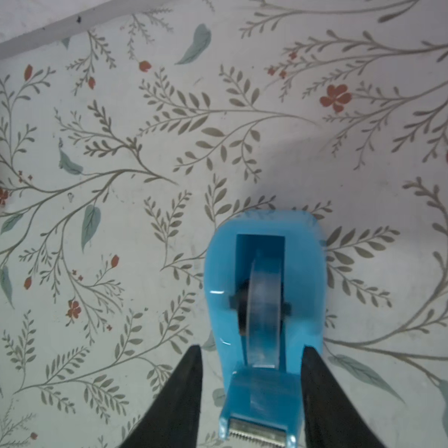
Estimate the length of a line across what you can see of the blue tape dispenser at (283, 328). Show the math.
Physical size ~ 5.1 cm
Edges: (212, 328), (323, 329)
Size in the image = sqrt((323 - 212)**2 + (329 - 328)**2) = 111 px
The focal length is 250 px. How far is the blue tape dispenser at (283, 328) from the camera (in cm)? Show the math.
Distance = focal length * physical size / size in the image = 250 * 5.1 / 111 = 11.5 cm
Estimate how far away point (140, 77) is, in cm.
16.7
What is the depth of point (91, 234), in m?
0.180
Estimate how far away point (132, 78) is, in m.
0.168
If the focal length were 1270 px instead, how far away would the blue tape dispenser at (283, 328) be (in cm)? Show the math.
Distance = focal length * physical size / size in the image = 1270 * 5.1 / 111 = 58.4 cm
